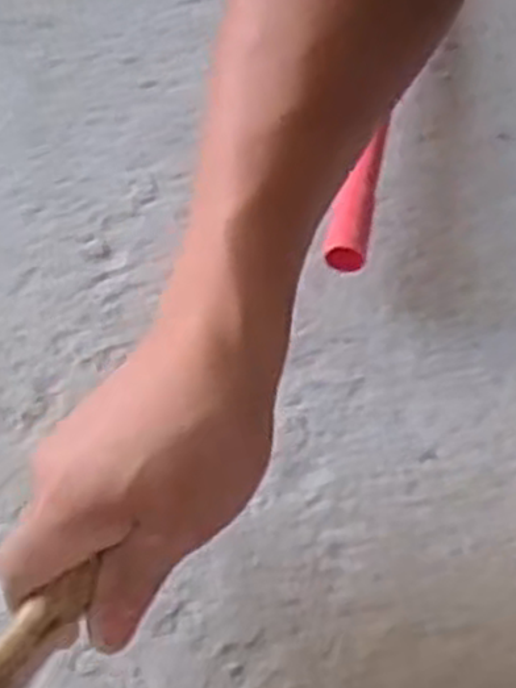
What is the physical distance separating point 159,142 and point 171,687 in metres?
0.34

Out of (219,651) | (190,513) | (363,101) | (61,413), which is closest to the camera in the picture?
(190,513)

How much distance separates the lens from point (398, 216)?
60.7cm

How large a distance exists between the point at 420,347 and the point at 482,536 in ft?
0.37

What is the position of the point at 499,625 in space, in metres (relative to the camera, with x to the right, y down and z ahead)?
(0.110, 0.130, 0.476)

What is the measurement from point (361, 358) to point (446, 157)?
0.16 metres

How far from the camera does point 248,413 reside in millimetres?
385

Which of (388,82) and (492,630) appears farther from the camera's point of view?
(492,630)

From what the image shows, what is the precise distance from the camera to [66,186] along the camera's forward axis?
605 millimetres

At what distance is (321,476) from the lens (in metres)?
0.51

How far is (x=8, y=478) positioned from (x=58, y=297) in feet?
0.38

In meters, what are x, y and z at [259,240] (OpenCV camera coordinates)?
(0.000, -0.041, 0.386)

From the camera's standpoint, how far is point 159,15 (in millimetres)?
702

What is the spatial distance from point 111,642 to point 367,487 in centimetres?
17.0

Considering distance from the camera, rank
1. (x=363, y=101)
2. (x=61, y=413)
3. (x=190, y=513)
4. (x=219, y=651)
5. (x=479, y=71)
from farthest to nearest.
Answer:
(x=479, y=71)
(x=61, y=413)
(x=219, y=651)
(x=363, y=101)
(x=190, y=513)

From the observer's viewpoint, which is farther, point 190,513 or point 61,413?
point 61,413

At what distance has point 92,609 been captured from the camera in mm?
385

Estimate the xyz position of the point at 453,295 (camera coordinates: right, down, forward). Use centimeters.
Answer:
(11.1, -2.8, 58.4)

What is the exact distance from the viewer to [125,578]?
384 mm

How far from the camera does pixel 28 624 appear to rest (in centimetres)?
37.7

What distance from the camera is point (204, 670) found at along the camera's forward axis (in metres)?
0.45

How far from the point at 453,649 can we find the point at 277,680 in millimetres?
83

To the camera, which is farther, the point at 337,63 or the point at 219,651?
the point at 219,651
